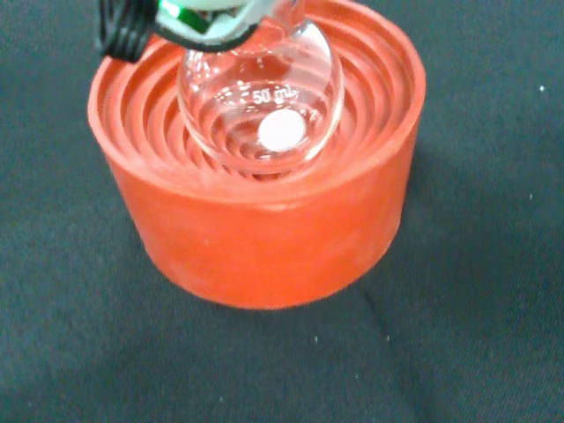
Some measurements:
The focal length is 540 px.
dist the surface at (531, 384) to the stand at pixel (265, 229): 8.3 centimetres
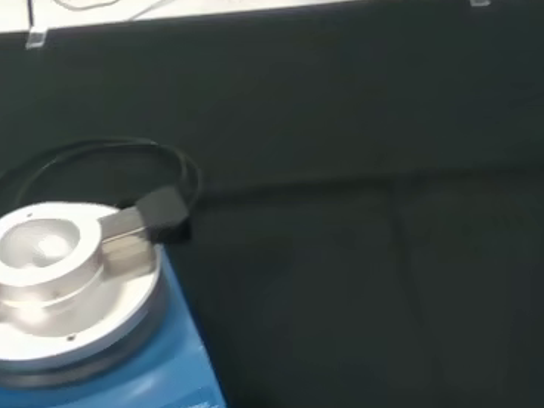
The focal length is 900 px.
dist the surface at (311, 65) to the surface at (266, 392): 43.0 centimetres
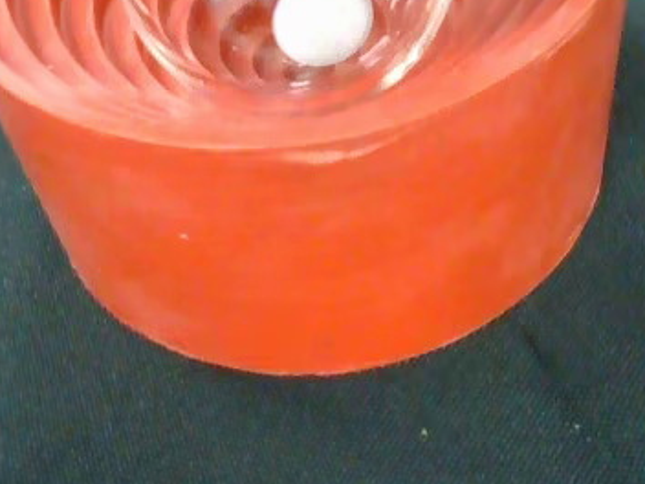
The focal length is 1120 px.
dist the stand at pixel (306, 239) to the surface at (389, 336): 2.6 centimetres
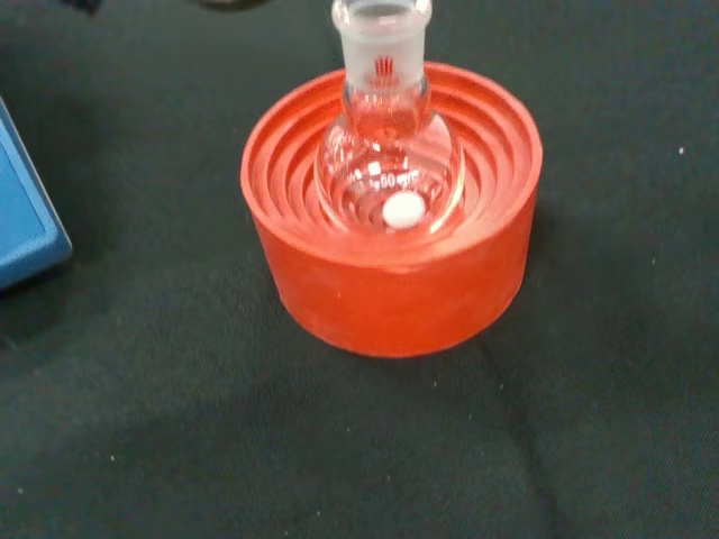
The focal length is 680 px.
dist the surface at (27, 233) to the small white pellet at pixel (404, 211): 13.5 centimetres
